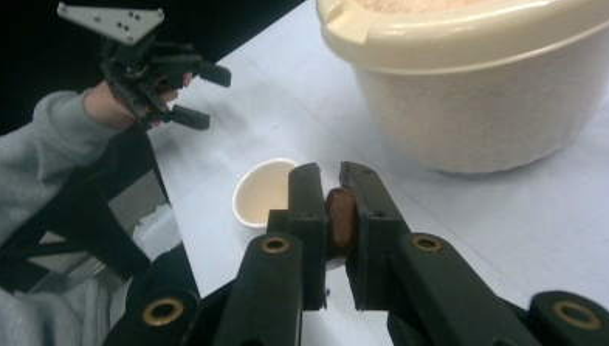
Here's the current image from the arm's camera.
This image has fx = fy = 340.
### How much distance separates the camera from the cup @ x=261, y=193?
About 28.8 cm from the camera.

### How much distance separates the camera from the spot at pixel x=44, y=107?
About 40.6 cm from the camera.

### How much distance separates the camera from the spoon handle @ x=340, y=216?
About 9.0 cm from the camera.

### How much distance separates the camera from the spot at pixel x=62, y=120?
About 40.5 cm from the camera.

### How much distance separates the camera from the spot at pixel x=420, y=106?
About 21.5 cm from the camera.

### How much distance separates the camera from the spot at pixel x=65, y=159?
About 42.1 cm from the camera.

